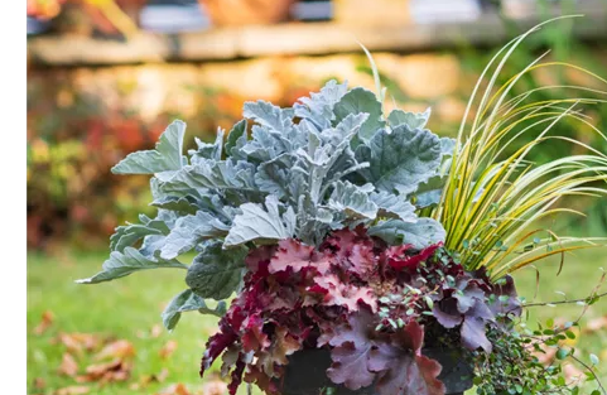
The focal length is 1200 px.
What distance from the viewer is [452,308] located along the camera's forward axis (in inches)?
83.4

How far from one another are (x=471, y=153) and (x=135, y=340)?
2065 millimetres

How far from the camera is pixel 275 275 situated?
7.03 feet

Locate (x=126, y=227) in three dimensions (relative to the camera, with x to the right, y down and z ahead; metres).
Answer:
(-0.35, 0.06, 2.41)

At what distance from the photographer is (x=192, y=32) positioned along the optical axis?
6530mm

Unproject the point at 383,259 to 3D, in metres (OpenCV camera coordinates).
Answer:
(0.14, 0.11, 2.16)

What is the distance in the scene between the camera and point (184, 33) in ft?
21.4

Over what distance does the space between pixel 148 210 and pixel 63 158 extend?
1.62 ft

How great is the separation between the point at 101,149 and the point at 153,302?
157 centimetres

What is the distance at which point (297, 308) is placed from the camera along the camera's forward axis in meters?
2.12

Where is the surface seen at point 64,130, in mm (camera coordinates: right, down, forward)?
(-1221, -342, 6309)

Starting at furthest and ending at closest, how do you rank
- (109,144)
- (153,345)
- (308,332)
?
(109,144)
(153,345)
(308,332)

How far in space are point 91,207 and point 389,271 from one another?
13.6 feet

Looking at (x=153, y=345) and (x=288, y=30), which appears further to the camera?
(x=288, y=30)

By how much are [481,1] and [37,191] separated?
9.12 ft

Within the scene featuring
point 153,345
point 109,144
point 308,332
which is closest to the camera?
point 308,332

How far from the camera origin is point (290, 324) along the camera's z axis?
213 cm

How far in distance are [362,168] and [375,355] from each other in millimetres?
393

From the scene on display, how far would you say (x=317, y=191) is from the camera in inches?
85.4

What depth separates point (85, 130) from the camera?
631cm

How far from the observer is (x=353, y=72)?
6471 mm

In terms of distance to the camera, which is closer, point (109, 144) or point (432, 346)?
point (432, 346)

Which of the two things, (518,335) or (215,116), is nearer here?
(518,335)
